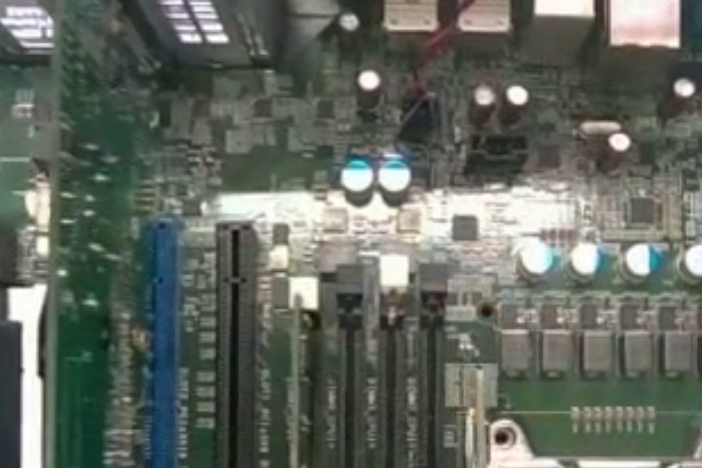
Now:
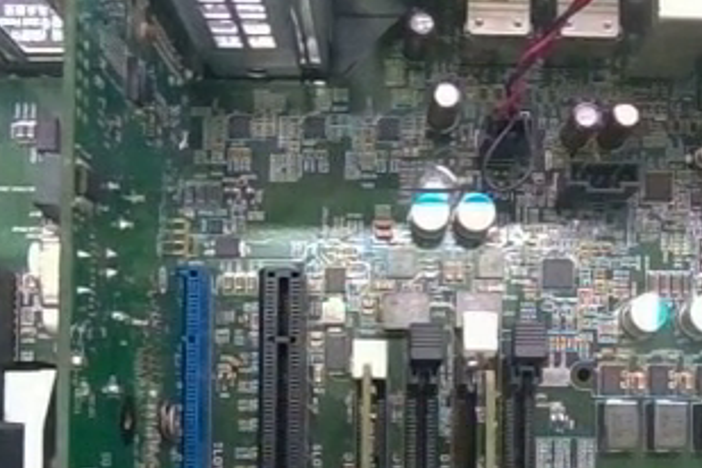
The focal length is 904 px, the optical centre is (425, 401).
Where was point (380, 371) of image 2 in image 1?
[312, 303]
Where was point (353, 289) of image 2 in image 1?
[295, 241]
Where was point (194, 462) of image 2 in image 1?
[163, 382]
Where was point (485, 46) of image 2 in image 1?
[403, 40]
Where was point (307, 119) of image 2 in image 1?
[258, 101]
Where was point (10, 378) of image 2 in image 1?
[12, 292]
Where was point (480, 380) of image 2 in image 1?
[398, 314]
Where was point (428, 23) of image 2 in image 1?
[354, 22]
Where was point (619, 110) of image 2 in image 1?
[511, 91]
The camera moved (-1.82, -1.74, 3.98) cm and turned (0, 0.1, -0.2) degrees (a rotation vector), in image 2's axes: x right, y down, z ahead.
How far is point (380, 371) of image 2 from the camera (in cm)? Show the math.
Match in image 1: (312, 303)
Lens distortion: small
Corrected for the turn = (312, 303) rotated by (0, -0.1, 0.2) degrees = (311, 303)
Disparity in x = 311 - 380 = -69 px
Pixels from centre = 311 - 425 = -114 px
Depth = (focal length * move right - pixels from centre * move ahead) / disparity = (904 * (-1.82) - (-114) * 3.98) / (-69) = (-1645.28 - (-453.72)) / (-69) = -1191.56 / (-69) = 17.3 cm
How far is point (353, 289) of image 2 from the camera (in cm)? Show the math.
Match in image 1: (295, 241)
Lens distortion: small
Corrected for the turn = (295, 241) rotated by (0, -0.1, 0.2) degrees = (294, 241)
Disparity in x = 294 - 353 = -59 px
Pixels from centre = 294 - 425 = -131 px
Depth = (focal length * move right - pixels from centre * move ahead) / disparity = (904 * (-1.82) - (-131) * 3.98) / (-59) = (-1645.28 - (-521.38)) / (-59) = -1123.9 / (-59) = 19.0 cm
